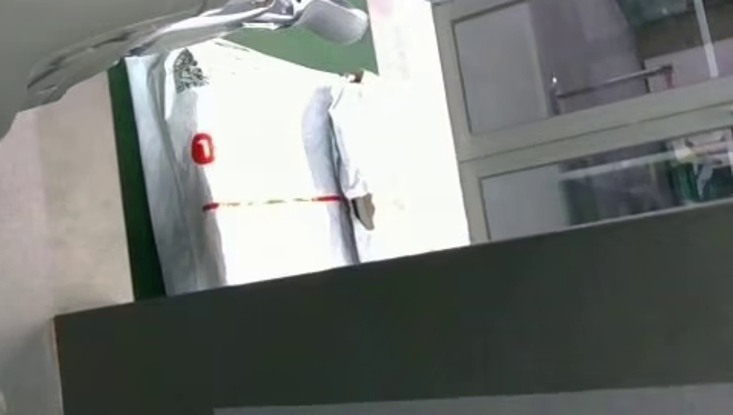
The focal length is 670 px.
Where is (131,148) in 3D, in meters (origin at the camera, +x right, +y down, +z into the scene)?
(-0.134, -0.034, 0.391)

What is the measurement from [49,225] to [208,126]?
106 mm

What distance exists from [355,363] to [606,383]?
0.081m

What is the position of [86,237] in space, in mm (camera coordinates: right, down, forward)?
(-131, 14, 327)

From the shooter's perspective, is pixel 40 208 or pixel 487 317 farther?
pixel 40 208

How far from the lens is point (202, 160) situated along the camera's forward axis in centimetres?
37.9

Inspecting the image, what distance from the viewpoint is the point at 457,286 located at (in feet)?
0.665

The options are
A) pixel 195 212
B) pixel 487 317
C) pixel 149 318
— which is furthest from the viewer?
pixel 195 212

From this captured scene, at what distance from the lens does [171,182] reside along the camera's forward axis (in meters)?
0.387

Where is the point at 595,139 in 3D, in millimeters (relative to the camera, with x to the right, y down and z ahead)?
(819, -244, 2298)

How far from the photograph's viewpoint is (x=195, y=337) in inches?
10.23

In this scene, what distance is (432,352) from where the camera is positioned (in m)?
0.207

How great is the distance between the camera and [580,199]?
2489 mm

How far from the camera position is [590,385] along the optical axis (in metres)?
0.182

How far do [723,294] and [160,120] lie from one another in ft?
1.042

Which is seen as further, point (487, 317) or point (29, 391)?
point (29, 391)

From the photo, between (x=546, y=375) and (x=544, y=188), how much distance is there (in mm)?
2407

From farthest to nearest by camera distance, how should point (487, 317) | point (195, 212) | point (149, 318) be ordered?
1. point (195, 212)
2. point (149, 318)
3. point (487, 317)

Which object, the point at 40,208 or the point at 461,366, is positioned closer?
the point at 461,366

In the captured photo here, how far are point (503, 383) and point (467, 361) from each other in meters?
0.012

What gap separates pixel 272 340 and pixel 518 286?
94mm

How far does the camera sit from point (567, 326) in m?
0.185

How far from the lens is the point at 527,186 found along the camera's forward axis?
2.514 m
